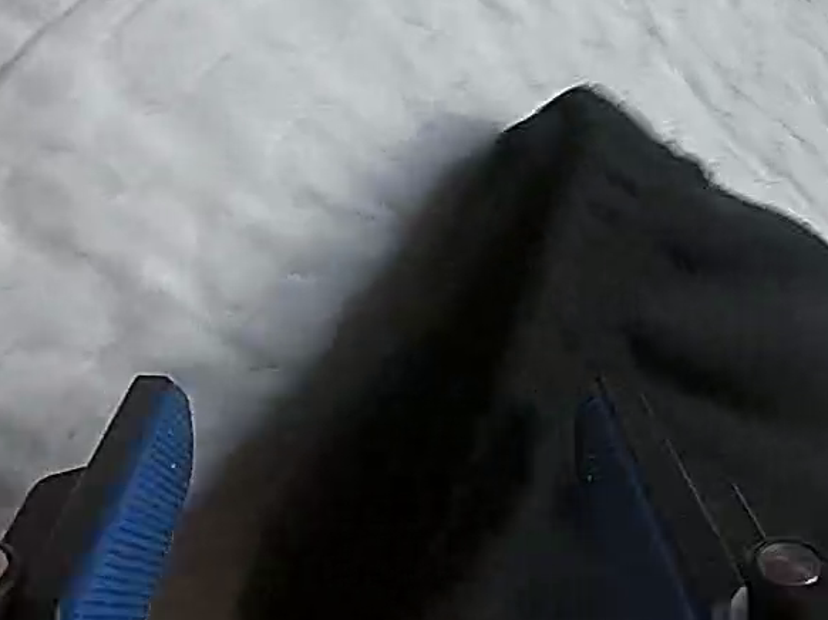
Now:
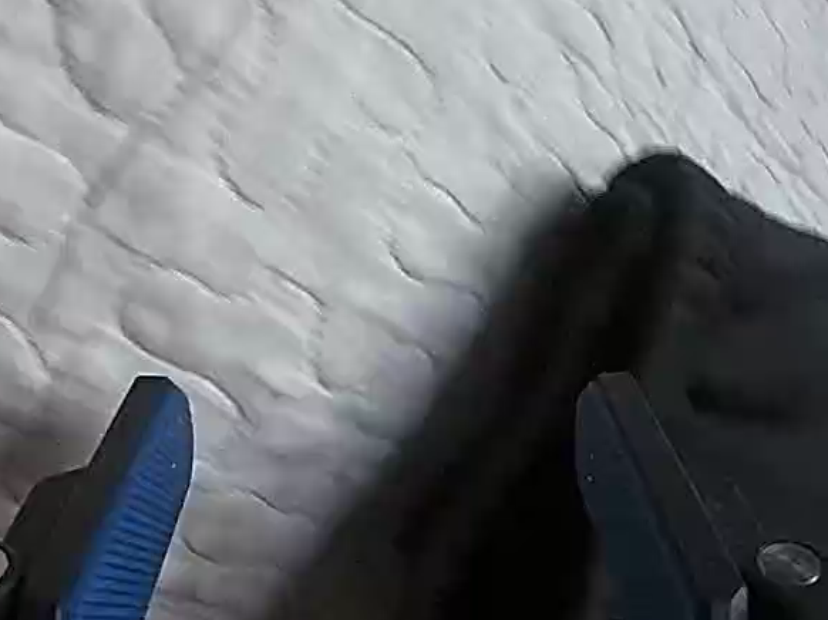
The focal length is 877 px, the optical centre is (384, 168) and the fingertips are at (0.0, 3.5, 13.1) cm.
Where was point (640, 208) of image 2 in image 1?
[547, 127]
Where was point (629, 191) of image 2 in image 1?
[541, 119]
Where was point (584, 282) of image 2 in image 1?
[488, 198]
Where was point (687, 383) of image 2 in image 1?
[623, 328]
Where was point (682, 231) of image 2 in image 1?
[589, 141]
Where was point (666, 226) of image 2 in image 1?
[572, 138]
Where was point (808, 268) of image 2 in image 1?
[775, 239]
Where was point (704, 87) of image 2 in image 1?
[658, 65]
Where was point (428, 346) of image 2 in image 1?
[325, 275]
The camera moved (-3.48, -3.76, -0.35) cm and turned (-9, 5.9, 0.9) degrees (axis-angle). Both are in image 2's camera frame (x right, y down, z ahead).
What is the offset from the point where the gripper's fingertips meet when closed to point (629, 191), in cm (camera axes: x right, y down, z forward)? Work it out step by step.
In image 1: (541, 119)
Lens distortion: small
Without the rotation = (541, 119) rotated by (9, -5.9, -0.9) degrees = (449, -22)
Disparity in y = -22 − 191 = -213 px
Pixels from centre = -22 − 168 = -190 px
Depth = (focal length × move down − pixels from centre × move ahead) ÷ disparity = (877 × (-3.76) − (-190) × (-0.35)) ÷ (-213) = (-3297.52 − 66.5) ÷ (-213) = -3364.02 ÷ (-213) = 15.8 cm
Right of the camera = (x − centre x) × depth ÷ focal length = (629 − 384) × 15.8 ÷ 877 = 4.4 cm
Down from the camera = (y − centre y) × depth ÷ focal length = (191 − 168) × 15.8 ÷ 877 = 0.4 cm
Offset = (right, down, depth) − fingertips = (4.4, 0.4, 15.8) − (0.0, 3.5, 13.1) = (4.4, -3.1, 2.7) cm
Between the fingers? no
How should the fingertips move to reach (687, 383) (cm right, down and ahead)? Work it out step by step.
In image 1: (623, 328)
Lens distortion: large, but it has little effect on this depth
Without the rotation = (623, 328) rotated by (9, -5.9, -0.9) degrees = (527, 184)
Disparity in y = 184 − 383 = -199 px
Pixels from centre = 184 − 168 = 16 px
Depth = (focal length × move down − pixels from centre × move ahead) ÷ disparity = (877 × (-3.76) − 16 × (-0.35)) ÷ (-199) = (-3297.52 − (-5.6)) ÷ (-199) = -3291.92 ÷ (-199) = 16.5 cm
Right of the camera ≈ 6.1 cm
Down from the camera ≈ 4.3 cm
Offset = (right, down, depth) − fingertips = (6.1, 4.3, 16.5) − (0.0, 3.5, 13.1) = (6.1, 0.8, 3.4) cm
Between the fingers? no
